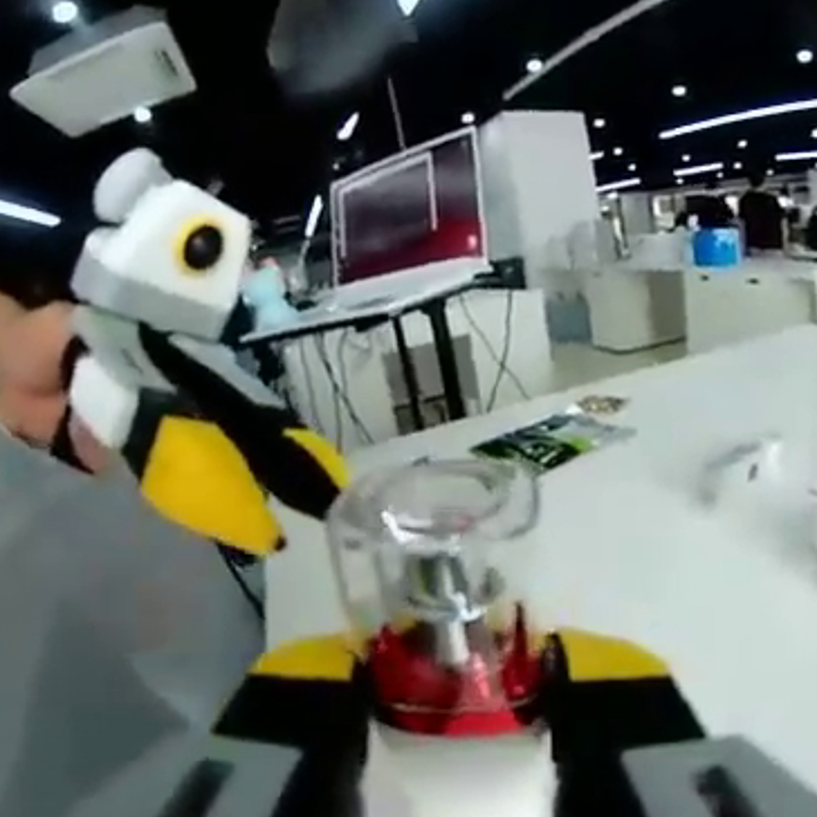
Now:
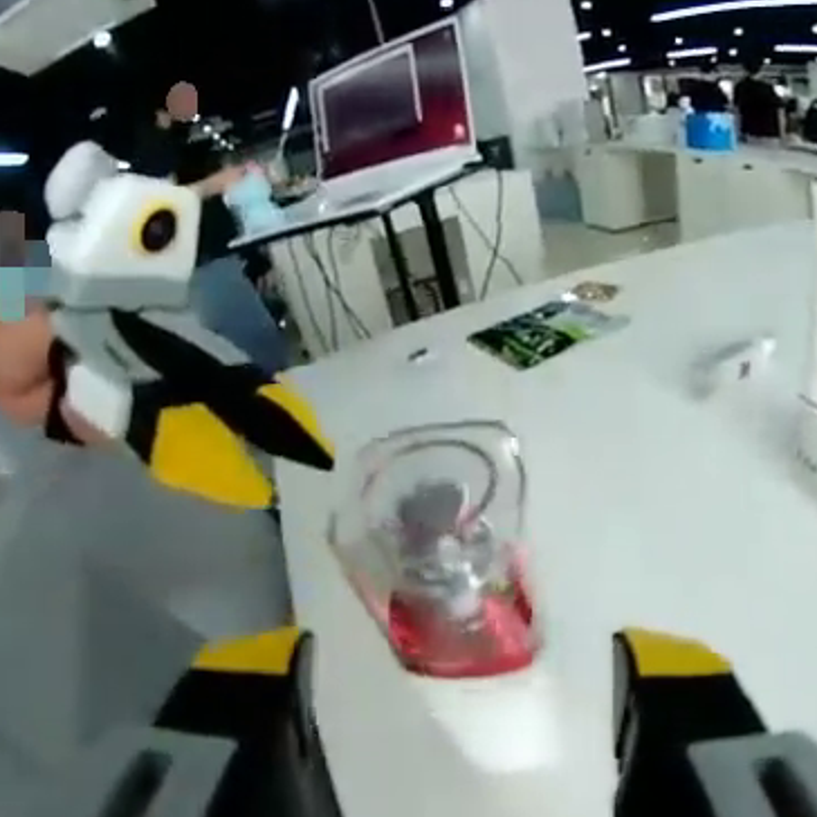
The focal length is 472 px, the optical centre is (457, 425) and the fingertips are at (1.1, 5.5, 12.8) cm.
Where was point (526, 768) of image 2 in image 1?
out of view
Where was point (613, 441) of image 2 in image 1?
[616, 547]
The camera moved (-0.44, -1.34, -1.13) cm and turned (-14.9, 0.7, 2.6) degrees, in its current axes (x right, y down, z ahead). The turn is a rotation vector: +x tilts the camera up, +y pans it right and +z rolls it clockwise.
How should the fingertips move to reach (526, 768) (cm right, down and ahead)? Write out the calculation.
Same point in image 1: out of view, so can't triangulate
Depth ≈ 17.0 cm
Right of the camera ≈ 3.1 cm
Down from the camera ≈ 15.5 cm
Offset = (right, down, depth) − fingertips = (3.1, 15.5, 17.0) − (1.1, 5.5, 12.8) = (2.0, 10.0, 4.2) cm
Between the fingers? no
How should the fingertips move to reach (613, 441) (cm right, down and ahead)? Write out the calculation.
Same point in image 1: (616, 547)
Lens distortion: too large to triangulate
Depth ≈ 34.3 cm
Right of the camera ≈ 11.9 cm
Down from the camera ≈ 1.1 cm
Offset = (right, down, depth) − fingertips = (11.9, 1.1, 34.3) − (1.1, 5.5, 12.8) = (10.8, -4.4, 21.5) cm
Between the fingers? no
